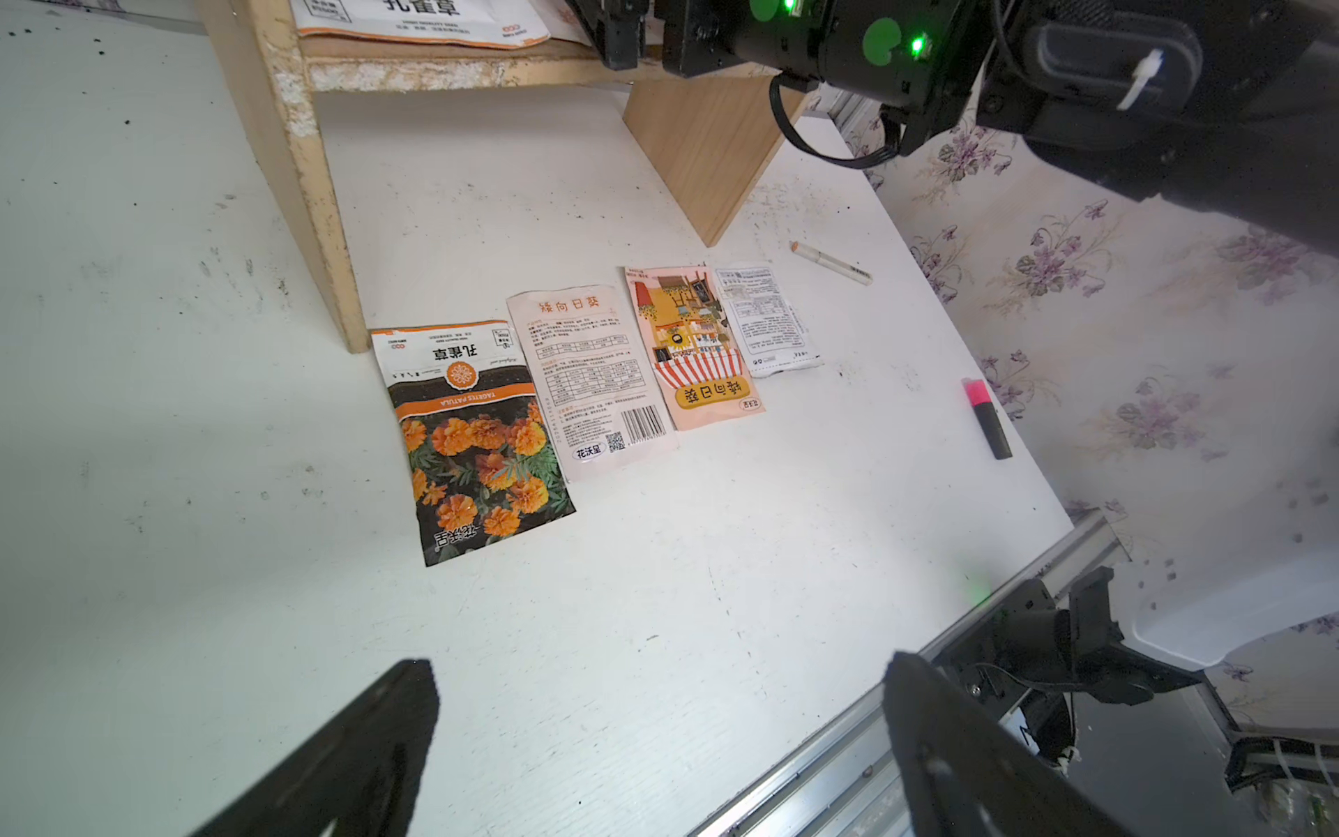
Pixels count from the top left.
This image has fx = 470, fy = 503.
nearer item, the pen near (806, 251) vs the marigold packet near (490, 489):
The marigold packet.
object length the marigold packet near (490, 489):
0.17 m.
